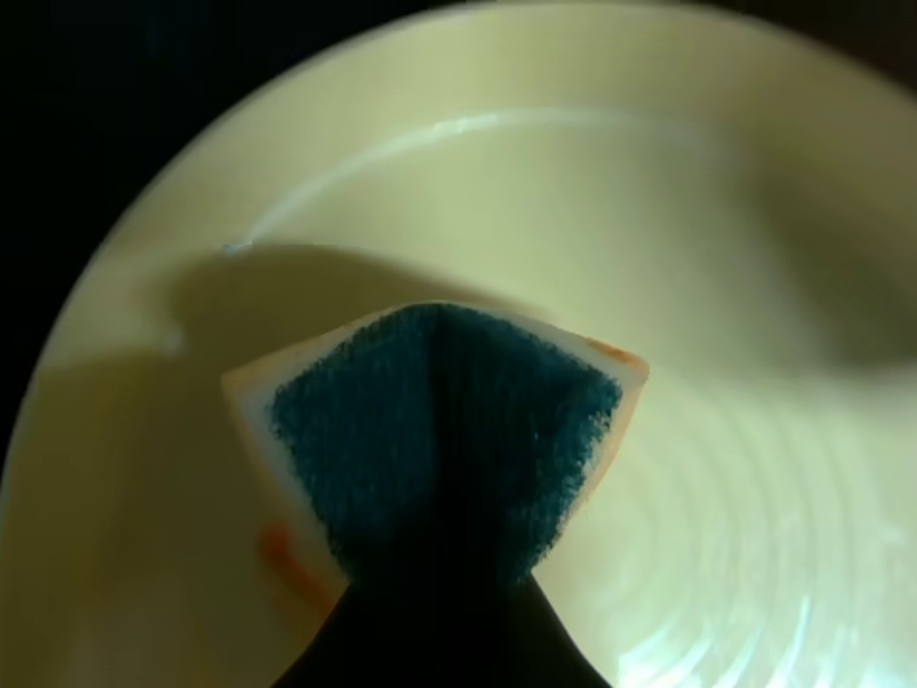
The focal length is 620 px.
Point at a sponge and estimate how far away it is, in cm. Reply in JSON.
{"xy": [432, 421], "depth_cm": 7.7}
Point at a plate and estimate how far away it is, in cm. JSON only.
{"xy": [629, 171], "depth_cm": 11.5}
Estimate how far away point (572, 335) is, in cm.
11.4
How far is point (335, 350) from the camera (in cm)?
8.0
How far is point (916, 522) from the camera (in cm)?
11.8
